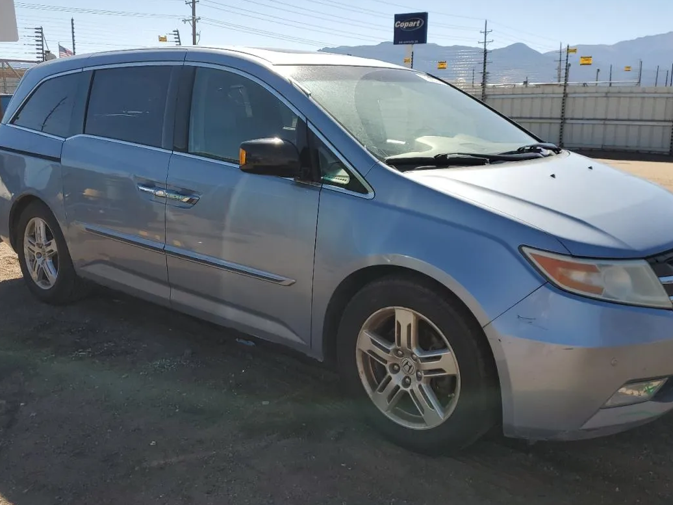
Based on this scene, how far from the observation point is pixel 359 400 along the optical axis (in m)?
3.08

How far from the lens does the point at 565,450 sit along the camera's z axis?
2.97 m

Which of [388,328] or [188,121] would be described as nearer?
[388,328]

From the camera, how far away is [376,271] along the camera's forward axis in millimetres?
2908

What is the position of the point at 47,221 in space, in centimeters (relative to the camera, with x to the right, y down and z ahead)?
(-207, -22, 475)

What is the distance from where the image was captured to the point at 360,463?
9.43 ft

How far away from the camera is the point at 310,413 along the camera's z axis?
10.9ft

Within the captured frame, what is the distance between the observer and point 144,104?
408 centimetres

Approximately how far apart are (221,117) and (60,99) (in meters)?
1.75

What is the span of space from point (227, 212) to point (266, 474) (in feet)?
4.37

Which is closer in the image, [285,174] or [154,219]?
[285,174]

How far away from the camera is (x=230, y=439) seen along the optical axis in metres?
3.10

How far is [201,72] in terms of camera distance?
3.79 metres

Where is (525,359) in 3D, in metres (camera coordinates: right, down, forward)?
(0.72, 0.41, 2.46)

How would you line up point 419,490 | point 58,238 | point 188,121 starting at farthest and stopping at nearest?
1. point 58,238
2. point 188,121
3. point 419,490

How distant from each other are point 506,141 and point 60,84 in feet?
10.5

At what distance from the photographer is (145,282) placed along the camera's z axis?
13.3 ft

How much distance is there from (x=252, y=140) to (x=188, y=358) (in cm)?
156

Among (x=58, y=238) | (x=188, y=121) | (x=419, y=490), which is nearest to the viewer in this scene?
(x=419, y=490)

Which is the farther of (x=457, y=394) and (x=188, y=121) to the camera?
(x=188, y=121)

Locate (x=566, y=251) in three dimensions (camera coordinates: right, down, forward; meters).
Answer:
(0.87, 0.00, 2.45)

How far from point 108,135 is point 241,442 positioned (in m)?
2.27

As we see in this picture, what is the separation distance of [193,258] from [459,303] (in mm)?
1646
